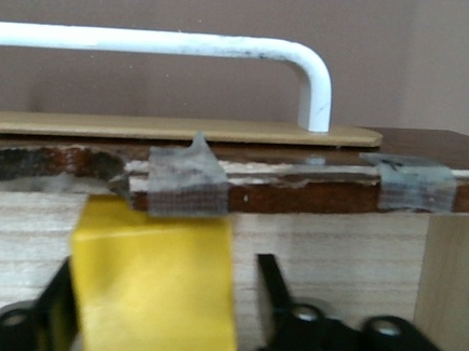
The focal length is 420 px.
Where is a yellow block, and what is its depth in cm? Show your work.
Pixel: (151, 277)
Edge pixels: (74, 284), (231, 277)
Size in the image = sqrt((231 - 74)^2 + (284 - 277)^2) = 157 px
Actual size: about 4.9 cm
Depth = focal length * actual size / size in the image = 420 * 4.9 / 157 = 13.1 cm
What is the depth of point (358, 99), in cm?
29.4
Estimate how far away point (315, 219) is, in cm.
17.6
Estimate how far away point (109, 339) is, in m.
0.133
